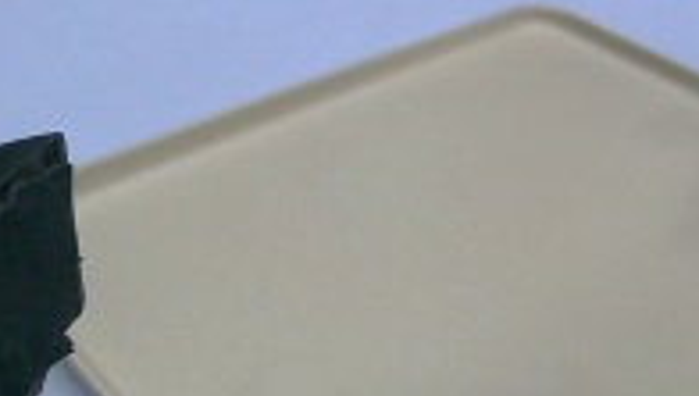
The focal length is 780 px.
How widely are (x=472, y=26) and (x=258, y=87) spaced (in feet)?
0.461

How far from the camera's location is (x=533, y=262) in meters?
0.310

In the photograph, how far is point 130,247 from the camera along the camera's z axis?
0.940 feet

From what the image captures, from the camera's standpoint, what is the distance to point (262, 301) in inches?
10.82

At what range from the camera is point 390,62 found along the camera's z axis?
40.9 centimetres

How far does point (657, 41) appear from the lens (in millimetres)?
503

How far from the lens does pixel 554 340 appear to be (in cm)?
27.9

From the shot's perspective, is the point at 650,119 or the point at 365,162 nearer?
the point at 365,162

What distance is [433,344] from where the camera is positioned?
27.0 centimetres

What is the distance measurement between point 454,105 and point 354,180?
8.9cm

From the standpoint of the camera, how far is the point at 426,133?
0.373 metres

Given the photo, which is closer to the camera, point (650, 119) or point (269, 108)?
point (269, 108)

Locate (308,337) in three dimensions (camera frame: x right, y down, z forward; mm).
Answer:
(-13, 46, 265)

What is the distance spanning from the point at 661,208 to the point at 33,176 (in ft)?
1.059

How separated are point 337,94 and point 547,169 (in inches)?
4.29

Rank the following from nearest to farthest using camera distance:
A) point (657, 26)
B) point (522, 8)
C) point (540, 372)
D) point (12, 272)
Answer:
point (12, 272) < point (540, 372) < point (522, 8) < point (657, 26)

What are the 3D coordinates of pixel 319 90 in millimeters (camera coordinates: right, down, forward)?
(-14, -53, 378)

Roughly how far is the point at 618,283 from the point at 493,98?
0.450 feet

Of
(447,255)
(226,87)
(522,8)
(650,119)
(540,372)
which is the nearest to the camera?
(540,372)

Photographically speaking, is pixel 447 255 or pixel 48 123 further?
pixel 48 123

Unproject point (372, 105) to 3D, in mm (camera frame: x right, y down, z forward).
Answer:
(12, -47, 385)

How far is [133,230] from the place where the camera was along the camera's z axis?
0.293 meters

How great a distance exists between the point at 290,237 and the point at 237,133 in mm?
69
